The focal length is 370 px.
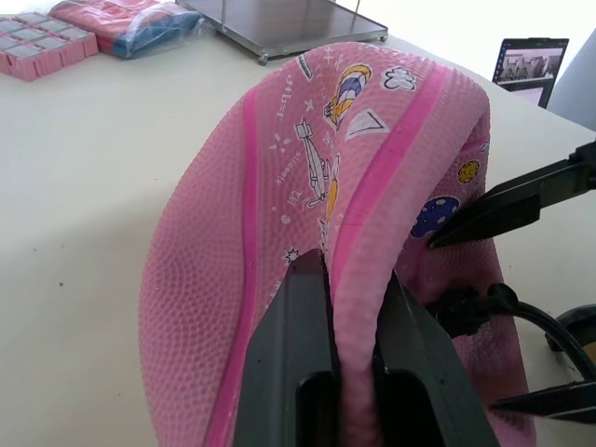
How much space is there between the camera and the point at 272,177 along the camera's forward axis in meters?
0.126

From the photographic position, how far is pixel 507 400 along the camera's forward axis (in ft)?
0.464

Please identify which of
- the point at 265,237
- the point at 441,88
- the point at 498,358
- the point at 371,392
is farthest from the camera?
the point at 498,358

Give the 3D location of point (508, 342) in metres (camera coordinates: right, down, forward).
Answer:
(0.093, 0.053, 0.162)

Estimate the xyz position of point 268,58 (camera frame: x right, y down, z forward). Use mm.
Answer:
(-39, -210, 467)

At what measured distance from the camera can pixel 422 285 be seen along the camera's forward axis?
6.14 inches

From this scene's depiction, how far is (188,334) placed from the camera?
0.345ft

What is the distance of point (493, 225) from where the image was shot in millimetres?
152

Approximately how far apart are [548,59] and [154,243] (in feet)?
3.417

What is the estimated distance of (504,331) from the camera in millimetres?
165

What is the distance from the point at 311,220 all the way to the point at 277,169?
22mm

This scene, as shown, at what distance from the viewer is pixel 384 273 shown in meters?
0.064

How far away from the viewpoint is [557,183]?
0.157 meters

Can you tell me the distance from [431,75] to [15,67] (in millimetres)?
391

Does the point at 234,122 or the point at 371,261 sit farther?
the point at 234,122

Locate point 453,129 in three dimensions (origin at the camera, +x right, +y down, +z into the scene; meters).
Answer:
(0.033, -0.020, 0.078)

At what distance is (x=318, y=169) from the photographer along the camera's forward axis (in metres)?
0.122

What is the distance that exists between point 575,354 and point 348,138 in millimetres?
154

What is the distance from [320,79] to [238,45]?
427 mm

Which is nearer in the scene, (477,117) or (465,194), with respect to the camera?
(477,117)

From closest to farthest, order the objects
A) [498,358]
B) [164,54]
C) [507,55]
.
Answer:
[498,358]
[164,54]
[507,55]

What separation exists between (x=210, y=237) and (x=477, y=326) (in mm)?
116

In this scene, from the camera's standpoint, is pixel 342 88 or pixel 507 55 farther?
pixel 507 55
